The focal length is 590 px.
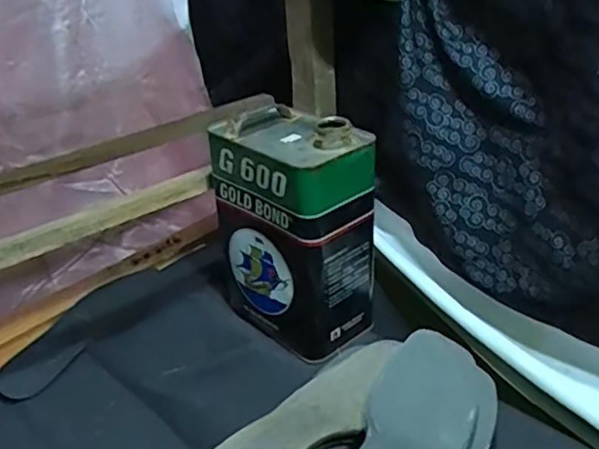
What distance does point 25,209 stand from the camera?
97.3 cm

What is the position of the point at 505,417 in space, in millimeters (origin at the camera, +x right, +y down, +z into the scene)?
(200, 187, 572)

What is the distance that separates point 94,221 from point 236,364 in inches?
8.70

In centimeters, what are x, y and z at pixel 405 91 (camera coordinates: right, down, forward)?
(13.4, -16.8, 74.2)

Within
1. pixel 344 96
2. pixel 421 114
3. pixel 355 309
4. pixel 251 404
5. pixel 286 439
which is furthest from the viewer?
pixel 344 96

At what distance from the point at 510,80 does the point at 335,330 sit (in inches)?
13.86

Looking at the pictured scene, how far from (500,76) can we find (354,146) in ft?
0.782

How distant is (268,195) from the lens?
58.3cm

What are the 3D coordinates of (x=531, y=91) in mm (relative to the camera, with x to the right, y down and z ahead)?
(264, -152, 668)

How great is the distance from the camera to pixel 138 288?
2.582ft

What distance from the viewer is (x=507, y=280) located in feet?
2.424

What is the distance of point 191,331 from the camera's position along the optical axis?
0.722 meters

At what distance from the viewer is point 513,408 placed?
0.573 metres

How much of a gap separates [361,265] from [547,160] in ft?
0.813

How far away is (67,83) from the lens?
1075mm

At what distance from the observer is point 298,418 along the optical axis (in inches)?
20.04

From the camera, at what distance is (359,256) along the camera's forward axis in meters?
0.625

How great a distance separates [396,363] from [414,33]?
409 millimetres

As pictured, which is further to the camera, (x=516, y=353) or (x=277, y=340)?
(x=516, y=353)

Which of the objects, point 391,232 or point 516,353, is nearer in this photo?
point 516,353

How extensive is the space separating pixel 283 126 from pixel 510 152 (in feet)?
0.941

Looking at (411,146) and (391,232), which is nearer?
(411,146)

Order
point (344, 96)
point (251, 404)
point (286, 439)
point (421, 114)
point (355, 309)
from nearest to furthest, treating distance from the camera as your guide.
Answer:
1. point (286, 439)
2. point (251, 404)
3. point (355, 309)
4. point (421, 114)
5. point (344, 96)
